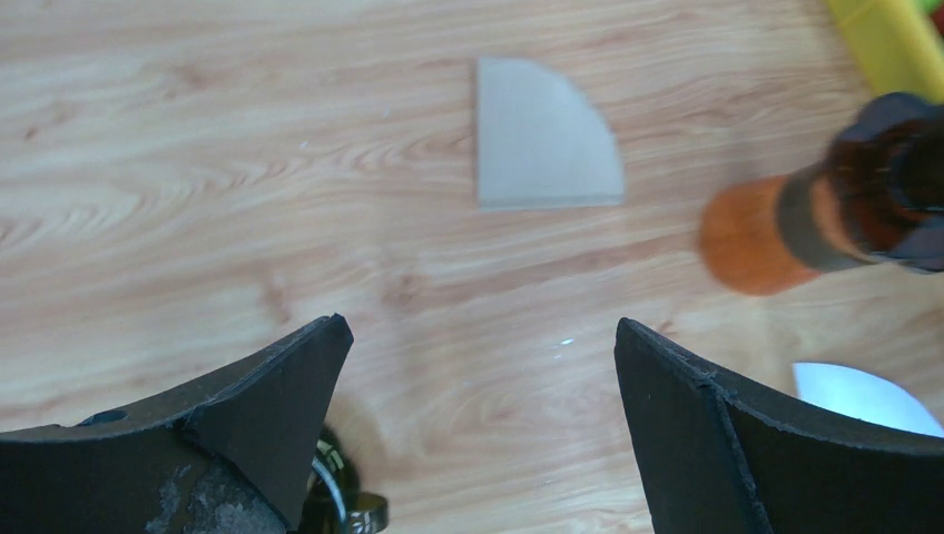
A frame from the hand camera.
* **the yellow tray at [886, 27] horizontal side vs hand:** right
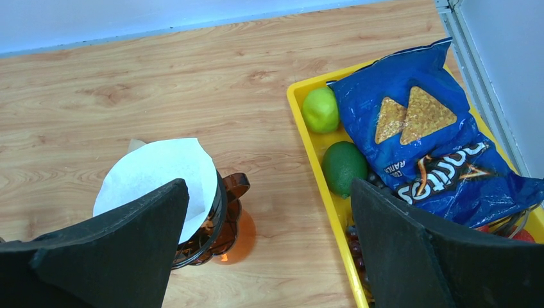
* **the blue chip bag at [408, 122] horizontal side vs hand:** right
